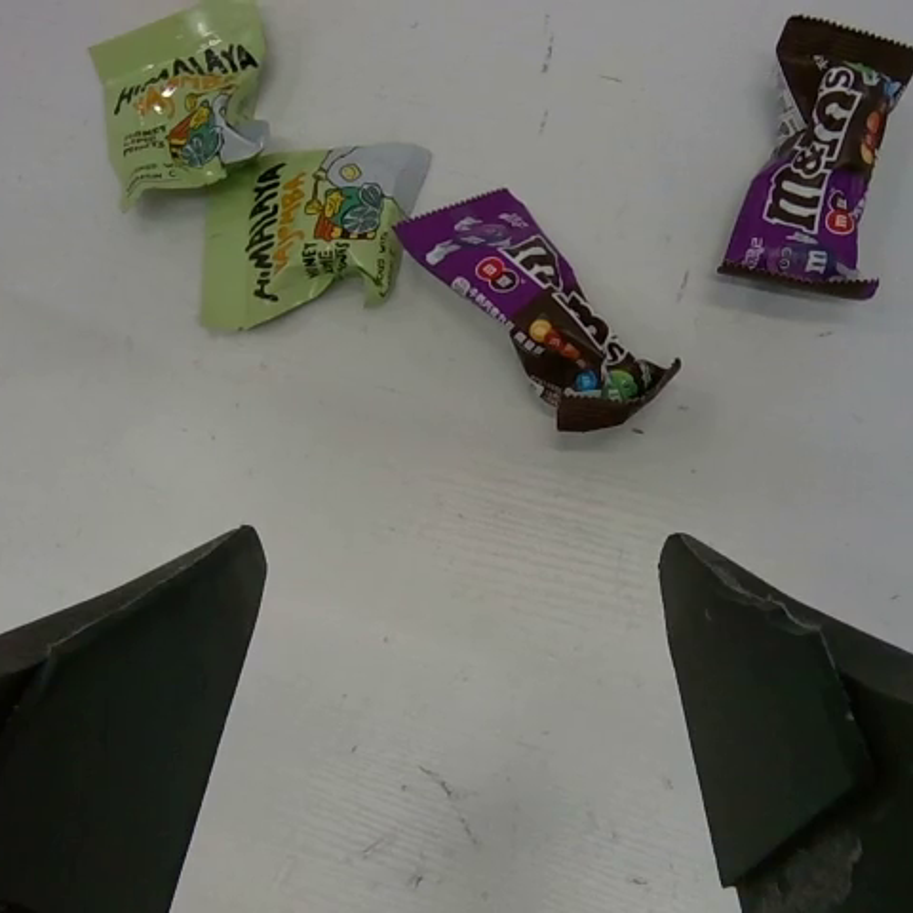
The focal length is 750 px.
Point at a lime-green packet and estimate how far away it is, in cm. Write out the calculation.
Location: (179, 77)
Endpoints: (106, 119), (258, 81)
Size in pixels = √((258 - 106)² + (119 - 81)²) = 157 px
Actual size ≈ 7.7 cm
Distance from the camera = focal length × actual size / size in pixels = 750 × 7.7 / 157 = 36.8 cm
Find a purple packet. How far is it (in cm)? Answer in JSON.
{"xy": [484, 246], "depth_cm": 31.0}
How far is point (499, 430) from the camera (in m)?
0.318
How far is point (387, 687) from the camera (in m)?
0.298
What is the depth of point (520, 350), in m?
0.296
